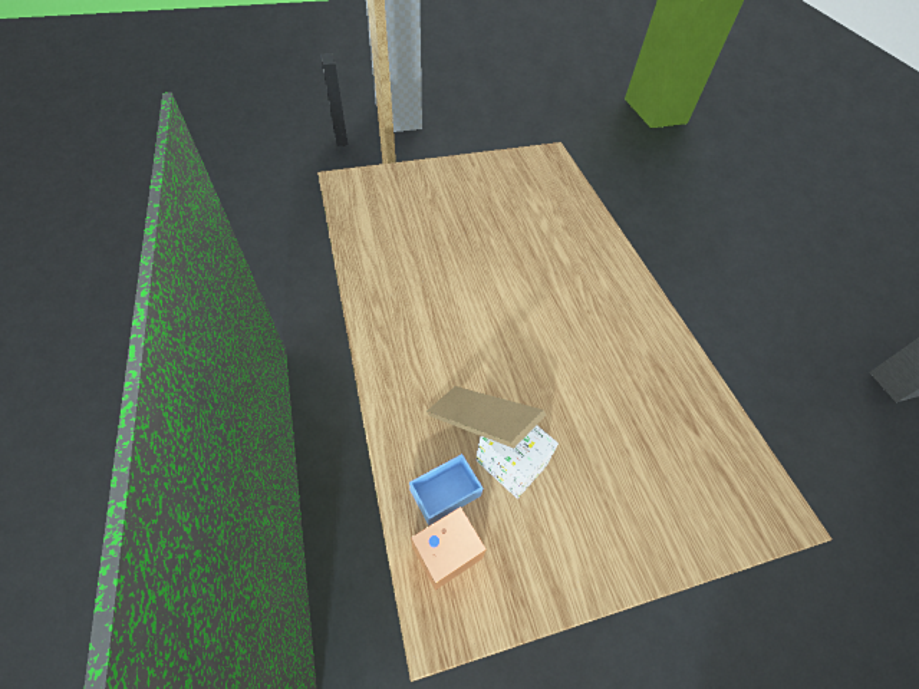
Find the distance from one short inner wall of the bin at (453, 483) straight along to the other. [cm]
10
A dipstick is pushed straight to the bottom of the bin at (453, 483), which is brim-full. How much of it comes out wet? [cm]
4
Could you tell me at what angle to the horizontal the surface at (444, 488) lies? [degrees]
0
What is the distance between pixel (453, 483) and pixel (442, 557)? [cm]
16
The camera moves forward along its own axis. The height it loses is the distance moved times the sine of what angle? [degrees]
55
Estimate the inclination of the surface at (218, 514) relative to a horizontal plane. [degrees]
90
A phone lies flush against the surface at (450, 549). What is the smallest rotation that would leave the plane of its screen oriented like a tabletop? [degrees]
0
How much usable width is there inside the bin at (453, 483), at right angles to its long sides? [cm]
7
